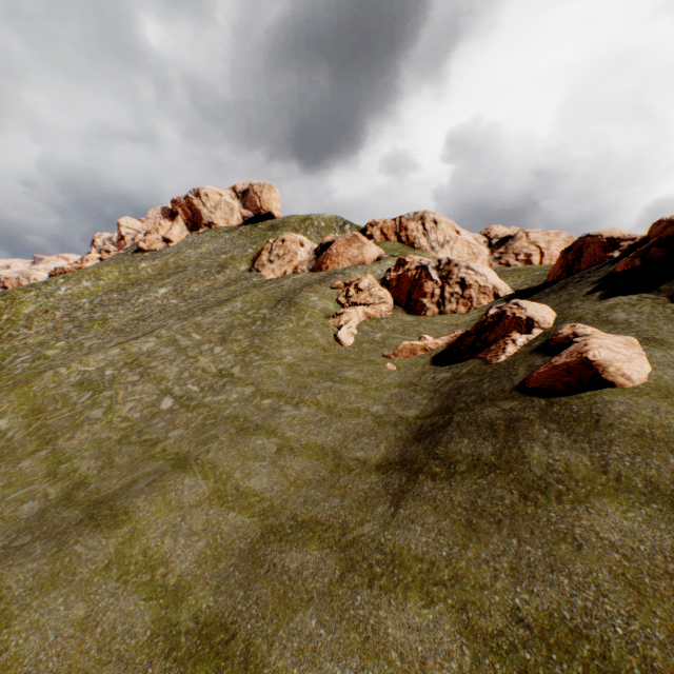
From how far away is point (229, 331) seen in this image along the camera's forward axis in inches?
1153

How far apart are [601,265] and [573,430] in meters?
18.3

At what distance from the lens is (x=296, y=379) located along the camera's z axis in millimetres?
21469

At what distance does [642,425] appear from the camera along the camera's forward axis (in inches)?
329

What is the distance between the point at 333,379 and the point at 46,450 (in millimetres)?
15375

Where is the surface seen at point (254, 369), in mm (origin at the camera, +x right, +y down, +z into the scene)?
(-5711, 2219, 23281)

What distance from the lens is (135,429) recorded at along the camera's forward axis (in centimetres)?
1831

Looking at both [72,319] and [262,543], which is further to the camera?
[72,319]

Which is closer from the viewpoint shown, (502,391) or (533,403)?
(533,403)

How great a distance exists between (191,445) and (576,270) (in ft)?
92.9

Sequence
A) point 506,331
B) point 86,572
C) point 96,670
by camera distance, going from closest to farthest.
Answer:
1. point 96,670
2. point 86,572
3. point 506,331

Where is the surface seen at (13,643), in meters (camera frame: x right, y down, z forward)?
(-7.44, 7.05, 7.74)

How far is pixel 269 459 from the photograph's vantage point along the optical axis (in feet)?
43.9

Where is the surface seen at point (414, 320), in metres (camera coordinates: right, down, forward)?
(7.04, -1.48, 30.64)

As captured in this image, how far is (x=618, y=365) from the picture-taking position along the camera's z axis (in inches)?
393

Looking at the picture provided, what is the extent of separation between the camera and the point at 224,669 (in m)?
6.60

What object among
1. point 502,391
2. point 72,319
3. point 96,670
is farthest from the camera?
point 72,319

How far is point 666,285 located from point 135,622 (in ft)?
71.1

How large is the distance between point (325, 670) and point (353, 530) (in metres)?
3.04

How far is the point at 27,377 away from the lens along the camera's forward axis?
27.6 meters

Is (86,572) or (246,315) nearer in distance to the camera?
(86,572)

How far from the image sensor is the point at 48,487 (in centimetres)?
1445

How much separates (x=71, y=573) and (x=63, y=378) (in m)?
19.2
